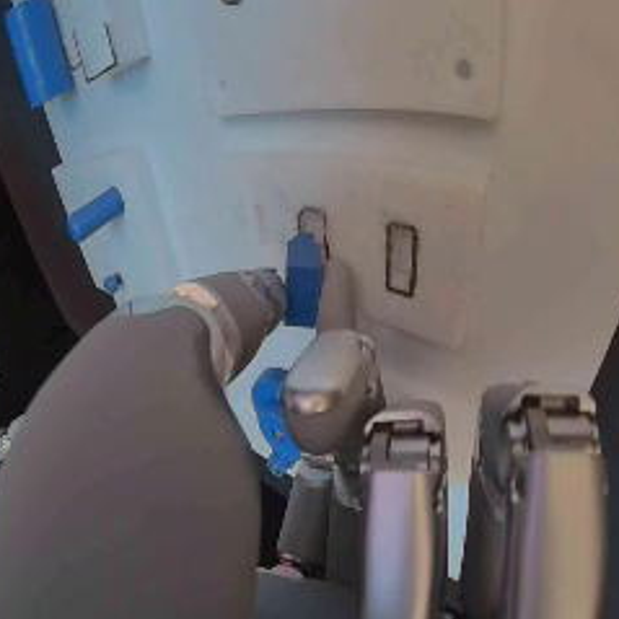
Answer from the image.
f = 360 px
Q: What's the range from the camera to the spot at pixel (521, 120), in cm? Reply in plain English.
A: The spot at pixel (521, 120) is at a depth of 9.0 cm.
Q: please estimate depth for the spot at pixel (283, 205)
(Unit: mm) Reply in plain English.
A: In this image, the depth of the spot at pixel (283, 205) is roughly 152 mm.
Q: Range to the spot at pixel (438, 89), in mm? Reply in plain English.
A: Measured from the camera, the spot at pixel (438, 89) is 95 mm away.
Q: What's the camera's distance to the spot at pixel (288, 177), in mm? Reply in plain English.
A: The estimated depth of the spot at pixel (288, 177) from the camera is 144 mm.
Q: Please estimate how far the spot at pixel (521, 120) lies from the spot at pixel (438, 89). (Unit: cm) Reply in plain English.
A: The estimated distance from the spot at pixel (438, 89) to the spot at pixel (521, 120) is 2.5 cm.
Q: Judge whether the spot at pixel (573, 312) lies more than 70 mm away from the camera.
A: Yes
